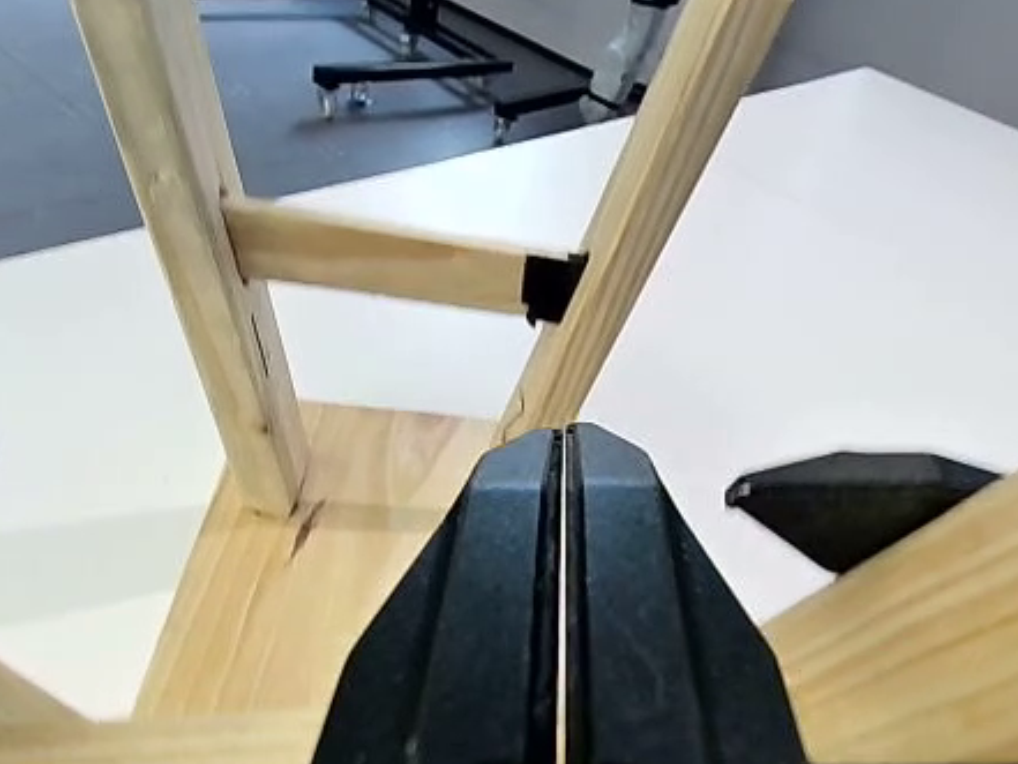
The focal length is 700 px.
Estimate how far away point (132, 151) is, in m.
0.183
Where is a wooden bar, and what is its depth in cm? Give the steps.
Location: (622, 266)
Opposite edges: (608, 188), (675, 220)
Span in the image = √((675 − 608)² + (220 − 188)²) = 74 px
Physical span ≈ 2.2 cm
Depth = focal length × physical span / span in the image = 700 × 2.2 / 74 = 20.8 cm
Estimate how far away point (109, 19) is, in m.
0.162
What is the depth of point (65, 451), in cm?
30.3
